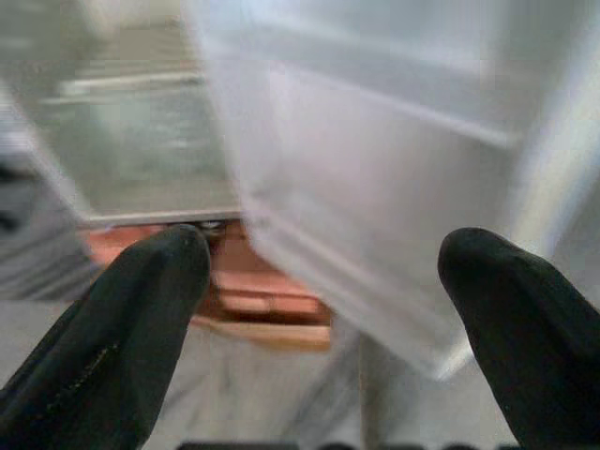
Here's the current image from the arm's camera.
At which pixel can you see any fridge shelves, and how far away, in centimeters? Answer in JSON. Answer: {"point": [142, 141], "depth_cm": 78.5}
